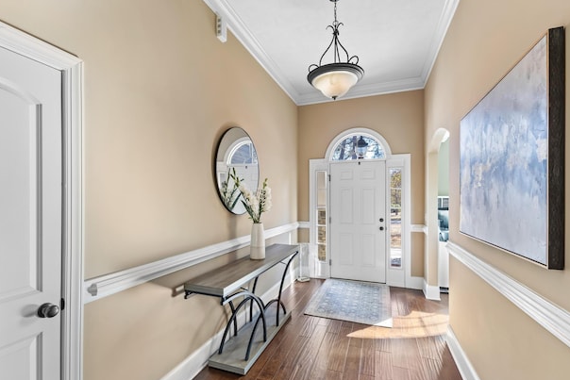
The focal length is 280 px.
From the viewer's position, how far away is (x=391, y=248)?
433cm

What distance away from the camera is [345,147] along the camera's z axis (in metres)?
4.61

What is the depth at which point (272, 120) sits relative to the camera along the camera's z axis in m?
3.75

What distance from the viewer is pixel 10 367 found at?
108 cm

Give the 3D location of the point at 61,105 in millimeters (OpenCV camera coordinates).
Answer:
(-1024, -389, 1258)

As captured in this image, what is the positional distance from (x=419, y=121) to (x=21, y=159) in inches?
176

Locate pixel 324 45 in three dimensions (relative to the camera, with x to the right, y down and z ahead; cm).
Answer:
(44, -163, 317)

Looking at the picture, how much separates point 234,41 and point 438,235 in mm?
3535

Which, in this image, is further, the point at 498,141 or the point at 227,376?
the point at 227,376

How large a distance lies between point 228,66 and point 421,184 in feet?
10.5

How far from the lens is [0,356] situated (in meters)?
1.05

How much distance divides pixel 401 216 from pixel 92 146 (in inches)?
160

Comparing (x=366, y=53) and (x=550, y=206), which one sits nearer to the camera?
(x=550, y=206)

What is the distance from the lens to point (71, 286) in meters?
1.26

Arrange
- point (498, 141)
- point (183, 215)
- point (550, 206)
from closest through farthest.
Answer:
point (550, 206) < point (498, 141) < point (183, 215)

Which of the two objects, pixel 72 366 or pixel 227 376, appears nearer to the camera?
pixel 72 366

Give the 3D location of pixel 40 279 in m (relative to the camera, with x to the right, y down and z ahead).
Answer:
(-1.06, 0.39, 1.17)

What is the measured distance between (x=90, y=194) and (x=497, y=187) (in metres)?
2.10

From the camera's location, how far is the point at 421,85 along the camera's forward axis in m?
4.13

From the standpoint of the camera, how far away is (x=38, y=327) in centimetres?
115

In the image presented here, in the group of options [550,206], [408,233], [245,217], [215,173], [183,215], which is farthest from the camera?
[408,233]

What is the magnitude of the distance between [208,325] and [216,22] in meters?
2.60

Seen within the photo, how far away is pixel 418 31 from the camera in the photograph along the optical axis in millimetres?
2957
